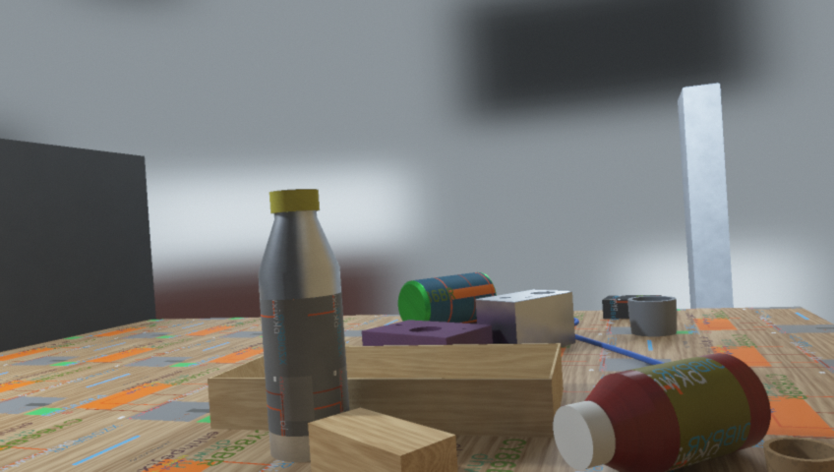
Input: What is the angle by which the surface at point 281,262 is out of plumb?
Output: approx. 21 degrees
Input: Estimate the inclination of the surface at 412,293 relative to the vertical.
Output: approx. 0 degrees
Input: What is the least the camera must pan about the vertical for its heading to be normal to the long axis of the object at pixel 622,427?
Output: approx. 24 degrees
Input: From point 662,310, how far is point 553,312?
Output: approx. 12.3 cm
